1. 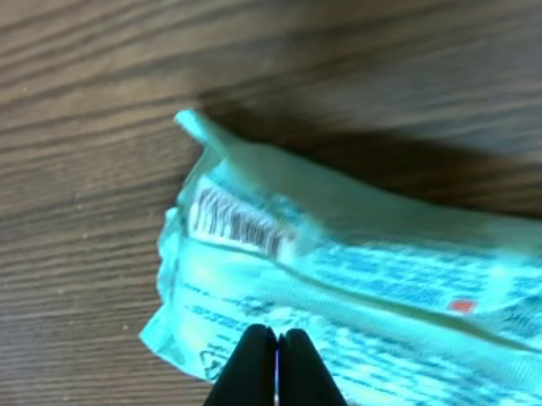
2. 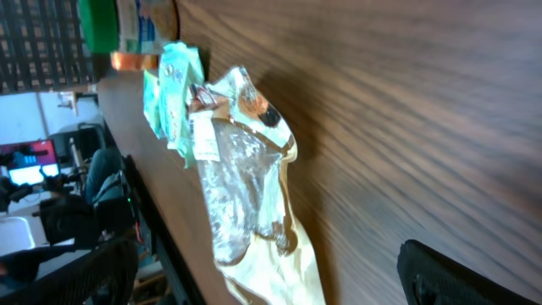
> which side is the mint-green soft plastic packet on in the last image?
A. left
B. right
A. left
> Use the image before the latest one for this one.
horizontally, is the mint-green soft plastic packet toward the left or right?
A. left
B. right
B. right
